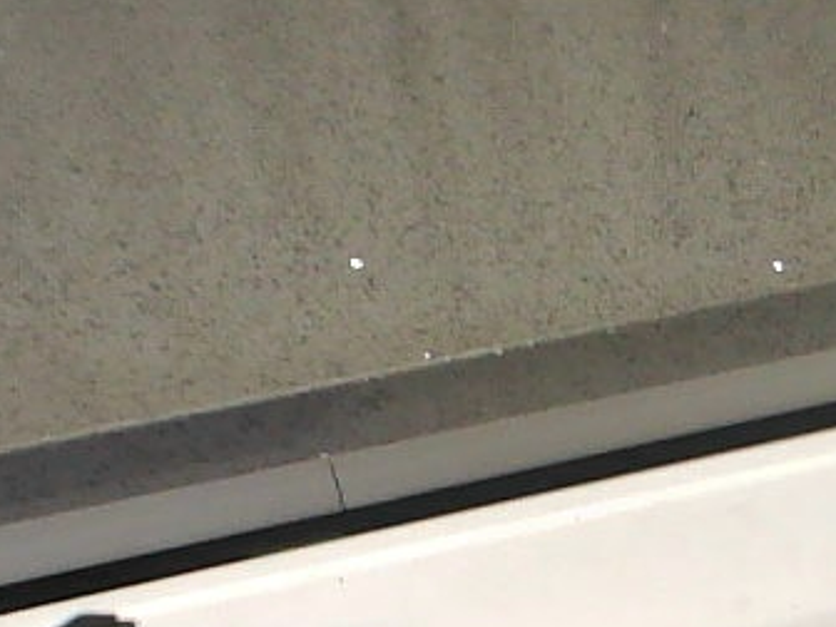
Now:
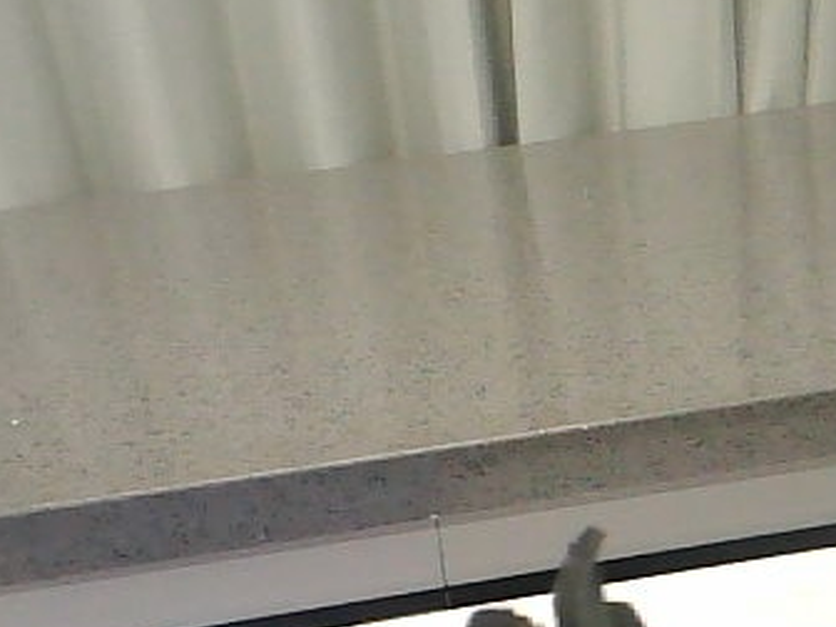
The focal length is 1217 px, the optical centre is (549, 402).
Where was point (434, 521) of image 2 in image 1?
[324, 457]
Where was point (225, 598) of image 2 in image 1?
[84, 549]
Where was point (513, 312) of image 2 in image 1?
[400, 143]
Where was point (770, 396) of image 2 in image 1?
[714, 300]
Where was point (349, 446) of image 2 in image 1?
[214, 380]
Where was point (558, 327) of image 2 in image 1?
[456, 172]
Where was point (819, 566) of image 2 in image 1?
[761, 469]
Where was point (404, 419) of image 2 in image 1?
[278, 332]
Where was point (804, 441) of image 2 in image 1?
[751, 346]
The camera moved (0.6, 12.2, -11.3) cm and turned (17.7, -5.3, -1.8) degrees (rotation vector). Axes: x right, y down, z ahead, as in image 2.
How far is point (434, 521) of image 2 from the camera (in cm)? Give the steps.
In image 1: (324, 457)
Lens distortion: small
With the camera's turn undone = (324, 457) rotated by (-17.7, 5.3, 1.8) degrees = (421, 843)
Parallax in y = 843 - 521 = 322 px
Pixels from centre = 843 - 402 = 441 px
Depth = (focal length × move down - pixels from centre × move ahead) / parallax = (1217 × 12.2 - 441 × (-11.3)) / 322 = (14847.4 - (-4983.3)) / 322 = 19830.7 / 322 = 61.6 cm
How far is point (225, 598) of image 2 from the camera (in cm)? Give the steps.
In image 1: (84, 549)
Lens distortion: small
With the camera's turn undone = (84, 549) rotated by (-17.7, 5.3, 1.8) degrees = (165, 933)
Parallax in y = 933 - 598 = 335 px
Pixels from centre = 933 - 402 = 531 px
Depth = (focal length × move down - pixels from centre × move ahead) / parallax = (1217 × 12.2 - 531 × (-11.3)) / 335 = (14847.4 - (-6000.3)) / 335 = 20847.7 / 335 = 62.2 cm
